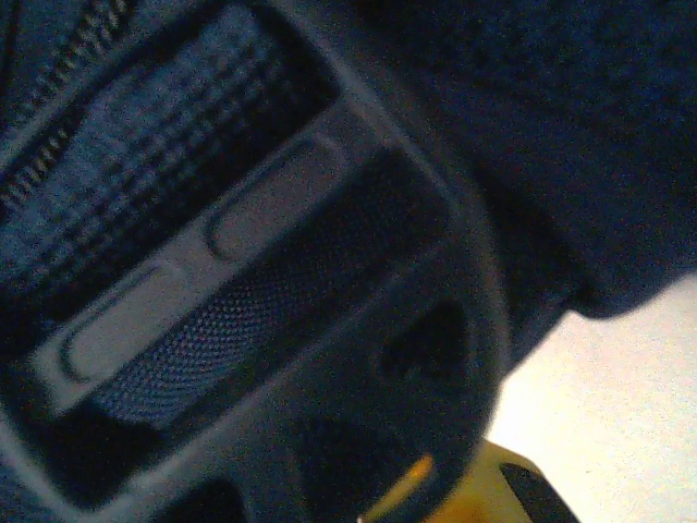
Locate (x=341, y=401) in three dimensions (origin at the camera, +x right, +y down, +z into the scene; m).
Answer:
(-0.001, 0.018, 0.054)

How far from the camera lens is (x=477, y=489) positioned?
58mm

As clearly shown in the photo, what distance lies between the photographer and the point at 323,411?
0.054m

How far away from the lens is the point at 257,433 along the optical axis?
0.053m

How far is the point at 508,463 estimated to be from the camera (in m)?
0.064

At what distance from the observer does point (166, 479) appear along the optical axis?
0.171 feet

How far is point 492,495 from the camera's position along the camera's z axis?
57 millimetres

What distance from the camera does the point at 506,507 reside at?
0.054 metres

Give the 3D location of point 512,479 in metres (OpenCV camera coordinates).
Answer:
(0.023, 0.031, 0.059)

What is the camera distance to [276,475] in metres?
0.052

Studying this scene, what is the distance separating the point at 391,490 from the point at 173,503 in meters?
0.028

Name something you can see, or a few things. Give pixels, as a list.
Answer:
- zipper (65, 142)
